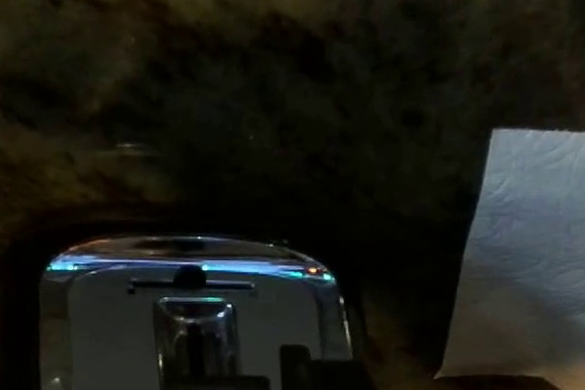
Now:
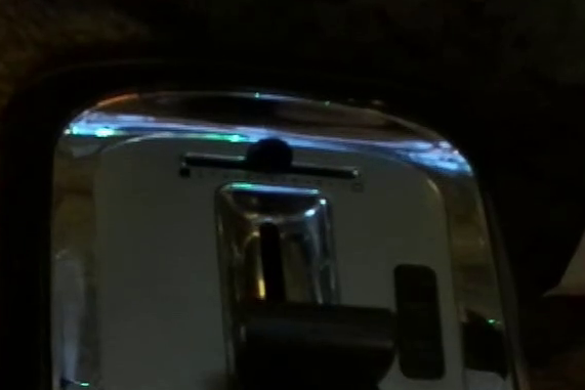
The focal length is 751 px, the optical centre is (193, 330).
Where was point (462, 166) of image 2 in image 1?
[327, 277]
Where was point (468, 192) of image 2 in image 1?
[332, 294]
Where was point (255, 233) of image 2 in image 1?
[182, 332]
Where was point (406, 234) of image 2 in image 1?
[288, 325]
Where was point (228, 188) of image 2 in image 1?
[162, 301]
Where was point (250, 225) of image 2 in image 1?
[178, 326]
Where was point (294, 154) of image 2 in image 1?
[207, 275]
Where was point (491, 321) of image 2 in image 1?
hidden
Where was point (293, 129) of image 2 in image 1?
[207, 259]
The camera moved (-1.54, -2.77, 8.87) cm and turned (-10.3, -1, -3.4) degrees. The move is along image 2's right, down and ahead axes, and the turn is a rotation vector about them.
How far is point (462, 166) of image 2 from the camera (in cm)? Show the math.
Match in image 1: (327, 277)
Lens distortion: small
Corrected for the turn = (327, 277) rotated by (10.3, 1, 3.4) degrees = (352, 147)
Disparity in x = 352 − 462 = -110 px
Pixels from centre = 352 − 193 = 159 px
Depth = (focal length × move right − pixels from centre × move ahead) / disparity = (751 × (-1.54) − 159 × 8.87) / (-110) = (-1156.54 − 1410.33) / (-110) = -2566.87 / (-110) = 23.3 cm
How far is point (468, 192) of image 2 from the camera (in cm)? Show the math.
Match in image 1: (332, 294)
Lens distortion: small
Corrected for the turn = (332, 294) rotated by (10.3, 1, 3.4) degrees = (355, 165)
Disparity in x = 355 − 468 = -113 px
Pixels from centre = 355 − 193 = 162 px
Depth = (focal length × move right − pixels from centre × move ahead) / disparity = (751 × (-1.54) − 162 × 8.87) / (-113) = (-1156.54 − 1436.94) / (-113) = -2593.48 / (-113) = 23.0 cm
